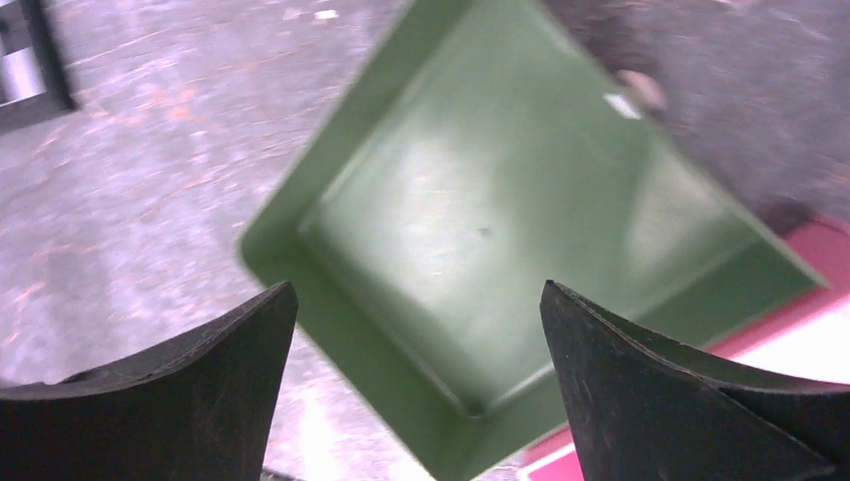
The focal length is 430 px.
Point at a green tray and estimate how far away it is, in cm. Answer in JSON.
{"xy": [488, 180], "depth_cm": 23.9}
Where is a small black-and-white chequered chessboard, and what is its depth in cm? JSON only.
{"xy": [33, 85], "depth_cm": 32.7}
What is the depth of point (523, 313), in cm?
25.2
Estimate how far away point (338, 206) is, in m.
0.28
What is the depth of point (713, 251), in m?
0.21
